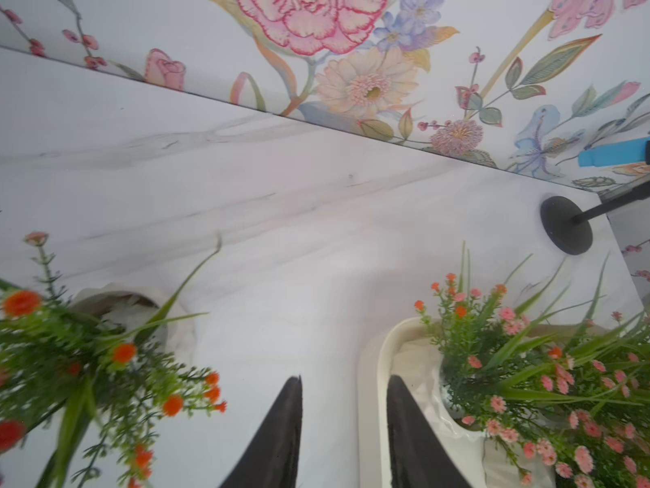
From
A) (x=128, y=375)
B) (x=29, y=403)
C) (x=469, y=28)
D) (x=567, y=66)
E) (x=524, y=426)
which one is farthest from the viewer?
(x=567, y=66)

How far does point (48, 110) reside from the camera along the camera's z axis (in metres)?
0.327

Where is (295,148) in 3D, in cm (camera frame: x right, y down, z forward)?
(-4.1, -13.0, 39.6)

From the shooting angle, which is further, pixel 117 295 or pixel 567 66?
pixel 567 66

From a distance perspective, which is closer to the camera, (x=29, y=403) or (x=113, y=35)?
(x=29, y=403)

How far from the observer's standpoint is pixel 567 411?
0.218 meters

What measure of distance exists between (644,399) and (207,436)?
37.0 cm

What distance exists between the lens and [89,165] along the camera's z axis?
318 millimetres

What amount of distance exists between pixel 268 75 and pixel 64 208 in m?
0.268

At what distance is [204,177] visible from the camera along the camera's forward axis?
13.68 inches

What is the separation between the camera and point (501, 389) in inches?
8.06

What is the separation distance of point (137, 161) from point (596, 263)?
75.8cm

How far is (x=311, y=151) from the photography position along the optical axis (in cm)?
40.1

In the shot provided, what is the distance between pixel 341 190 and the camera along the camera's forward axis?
39.1cm

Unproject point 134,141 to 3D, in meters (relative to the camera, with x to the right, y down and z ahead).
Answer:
(-0.223, -0.114, 0.340)

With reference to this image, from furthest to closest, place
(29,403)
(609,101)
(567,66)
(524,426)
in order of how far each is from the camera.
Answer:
1. (609,101)
2. (567,66)
3. (524,426)
4. (29,403)

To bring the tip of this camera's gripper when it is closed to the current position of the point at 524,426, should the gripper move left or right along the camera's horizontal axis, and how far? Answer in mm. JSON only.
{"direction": "right", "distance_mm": 151}

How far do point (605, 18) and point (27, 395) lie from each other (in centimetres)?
56.3

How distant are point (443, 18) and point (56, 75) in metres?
0.453

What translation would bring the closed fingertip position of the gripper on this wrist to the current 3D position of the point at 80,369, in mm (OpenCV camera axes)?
(-137, 14, 62)

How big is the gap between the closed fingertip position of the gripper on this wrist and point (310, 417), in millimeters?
225

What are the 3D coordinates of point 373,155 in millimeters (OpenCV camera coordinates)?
(79, -132, 428)

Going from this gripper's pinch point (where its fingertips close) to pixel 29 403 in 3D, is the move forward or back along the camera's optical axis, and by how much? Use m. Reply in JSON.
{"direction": "forward", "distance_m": 0.047}

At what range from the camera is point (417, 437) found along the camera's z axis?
6.6 centimetres

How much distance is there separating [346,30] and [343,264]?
26.0 centimetres

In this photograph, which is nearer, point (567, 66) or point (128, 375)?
point (128, 375)

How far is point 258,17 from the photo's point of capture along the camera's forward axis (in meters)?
0.308
